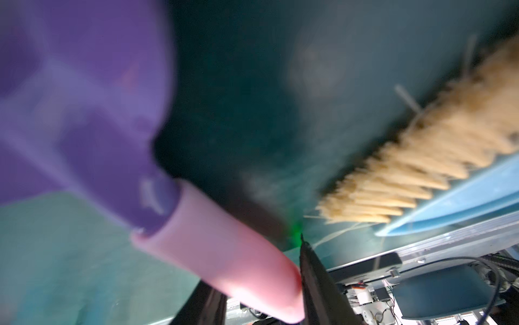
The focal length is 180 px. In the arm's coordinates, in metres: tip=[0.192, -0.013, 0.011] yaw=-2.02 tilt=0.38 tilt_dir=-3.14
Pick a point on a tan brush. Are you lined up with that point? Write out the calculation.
Tan brush: at (465, 129)
Going straight down, the gripper lands at: (258, 244)
Offset right in the image: about 0.056 m
Offset up in the image: about 0.073 m
Image right, in the arm's axes = (cos(yaw), sin(yaw)) = (cos(-2.02), sin(-2.02)) = (-0.434, -0.901)
Image up, in the arm's axes = (-sin(yaw), cos(yaw)) = (0.901, -0.434)
Move = offset right * image right + offset up * image up = 0.056 * (-0.434, -0.901) + 0.073 * (0.901, -0.434) = (0.041, -0.082) m
Target = tip + move = (0.192, -0.013) + (0.041, -0.082) = (0.233, -0.095) m
Distance to move = sqrt(0.041^2 + (-0.082)^2) = 0.092 m
Lined up (within 0.02 m)? 0.092 >= 0.02, so no
